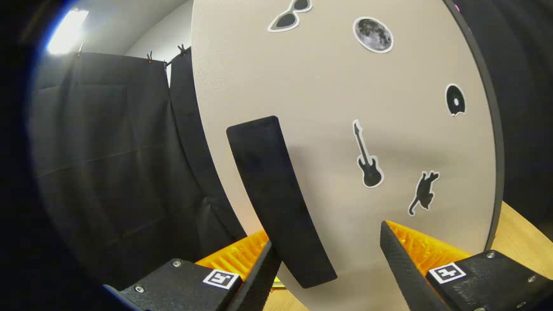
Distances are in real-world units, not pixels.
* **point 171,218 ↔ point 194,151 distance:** 438 mm
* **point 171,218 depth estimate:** 918 mm
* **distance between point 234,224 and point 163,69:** 1206 mm
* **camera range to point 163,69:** 1167 mm
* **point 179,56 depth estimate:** 1134 mm
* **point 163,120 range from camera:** 1105 mm
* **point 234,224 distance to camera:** 1044 mm
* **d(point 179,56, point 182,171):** 833 mm
